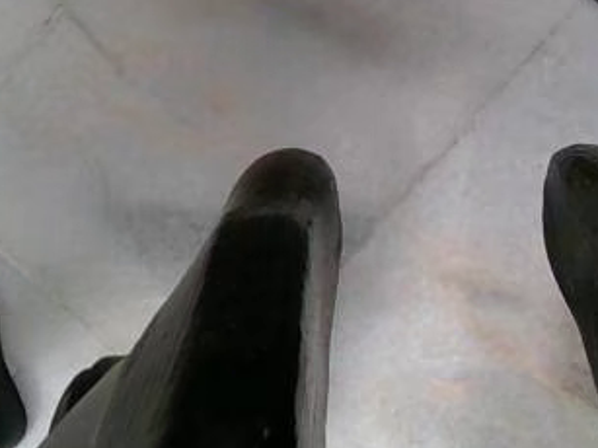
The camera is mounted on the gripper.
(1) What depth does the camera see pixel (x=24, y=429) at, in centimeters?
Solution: 70.6
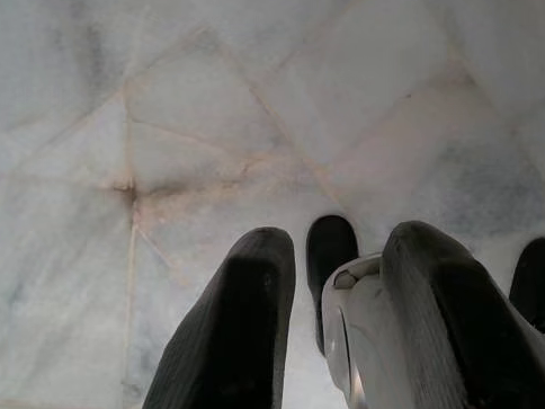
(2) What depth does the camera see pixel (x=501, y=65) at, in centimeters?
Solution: 62.0
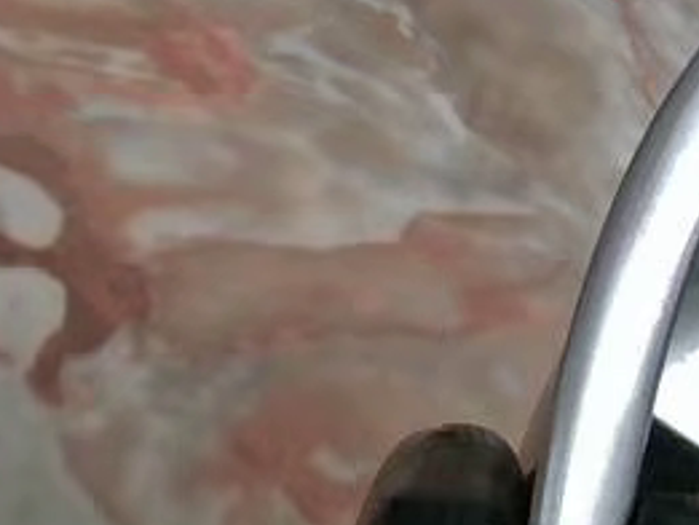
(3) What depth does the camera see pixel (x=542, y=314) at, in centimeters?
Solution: 34.5
